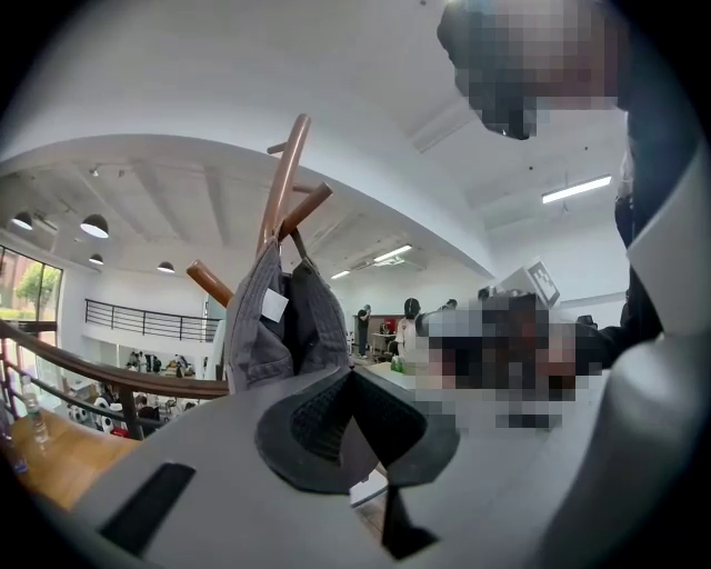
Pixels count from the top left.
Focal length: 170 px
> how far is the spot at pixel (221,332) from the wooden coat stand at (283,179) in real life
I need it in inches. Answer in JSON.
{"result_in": 219.5}
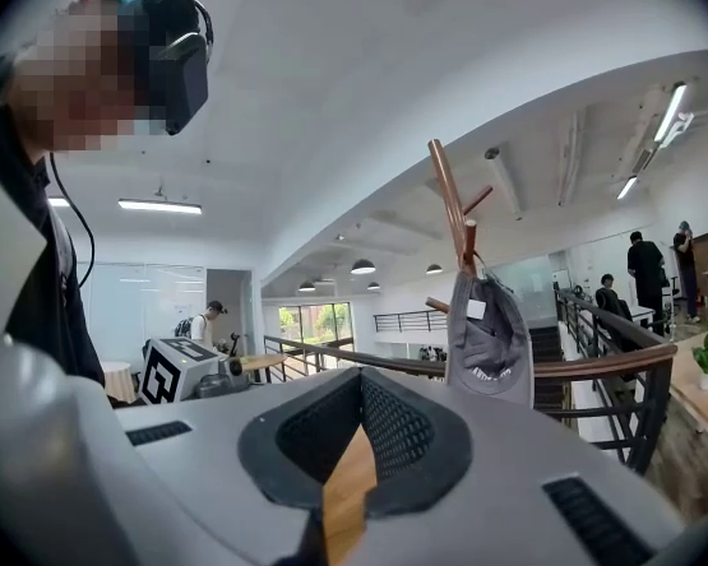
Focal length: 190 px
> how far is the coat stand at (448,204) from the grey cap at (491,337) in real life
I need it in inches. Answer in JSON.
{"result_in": 10.8}
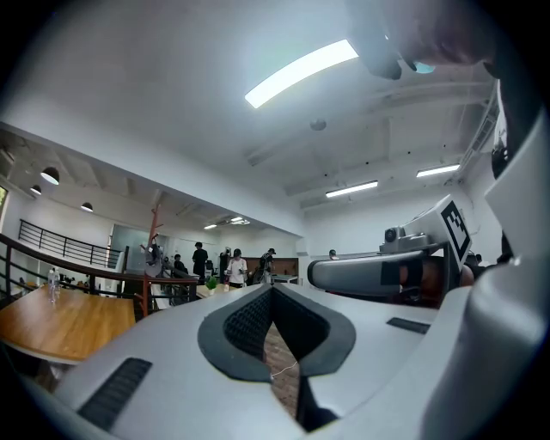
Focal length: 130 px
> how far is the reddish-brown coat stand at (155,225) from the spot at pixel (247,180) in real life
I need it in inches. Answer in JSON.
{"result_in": 82.2}
